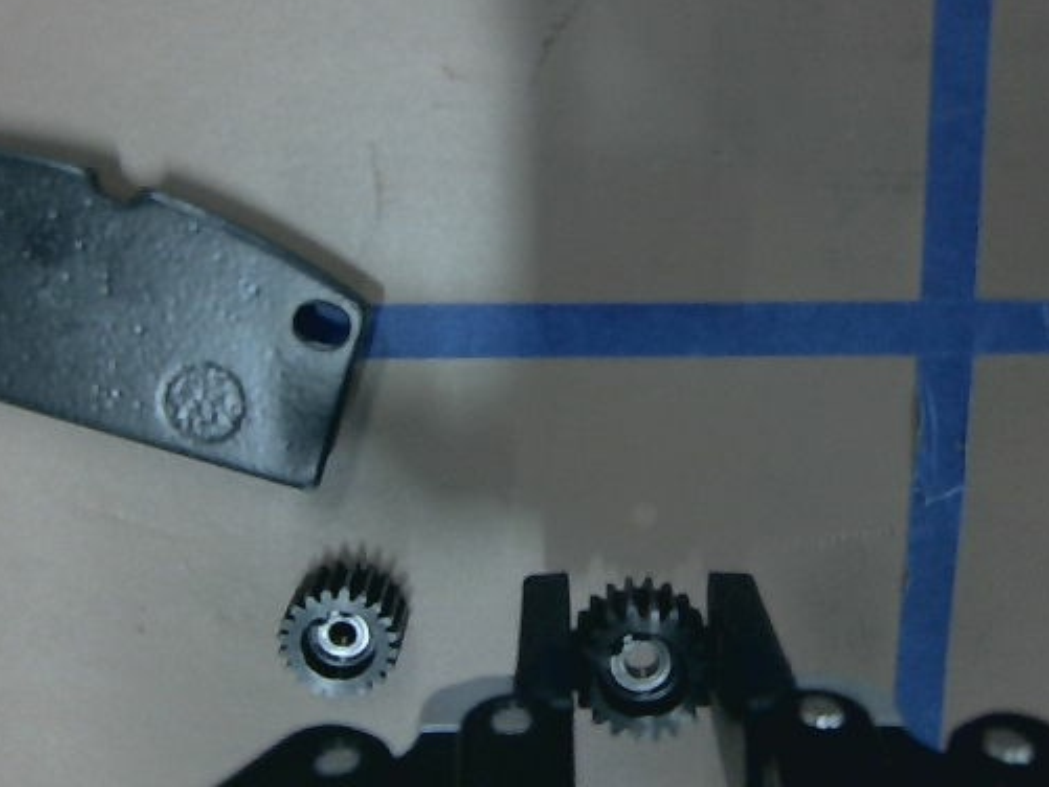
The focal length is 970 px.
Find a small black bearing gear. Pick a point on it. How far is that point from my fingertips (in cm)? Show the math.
Where the fingertips would meet: pixel (637, 636), depth ~ 16.0 cm
Small black bearing gear: pixel (637, 635), depth ~ 13.8 cm
Ahead = object depth - fingertip depth = 13.8 - 16.0 = -2.2 cm
Right of the fingertips ~ -0.2 cm
Down from the fingertips ~ -0.8 cm
Distance = sqrt(ahead**2 + right**2 + down**2) = sqrt((-2.2)**2 + (-0.2)**2 + (-0.8)**2) = 2.3 cm
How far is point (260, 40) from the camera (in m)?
0.162
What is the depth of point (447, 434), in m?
0.176
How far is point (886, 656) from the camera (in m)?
0.188
